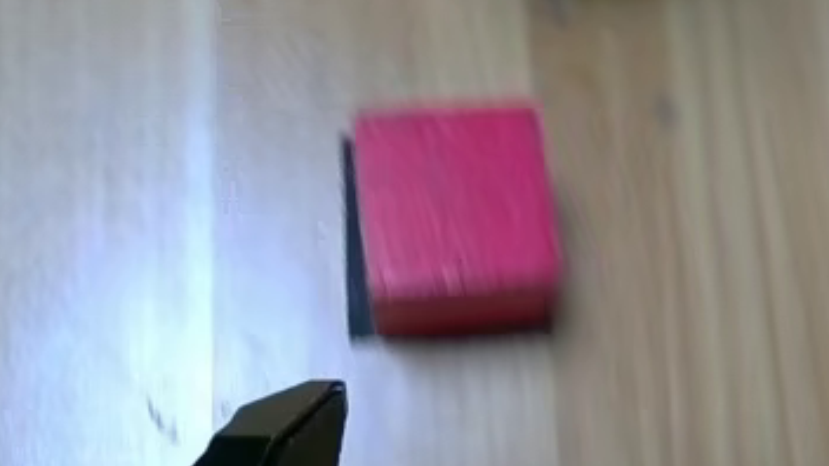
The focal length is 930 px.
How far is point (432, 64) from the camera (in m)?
0.243
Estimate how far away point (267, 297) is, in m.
0.224
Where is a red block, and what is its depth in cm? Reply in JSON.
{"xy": [455, 215], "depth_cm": 19.5}
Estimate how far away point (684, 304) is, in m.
0.236
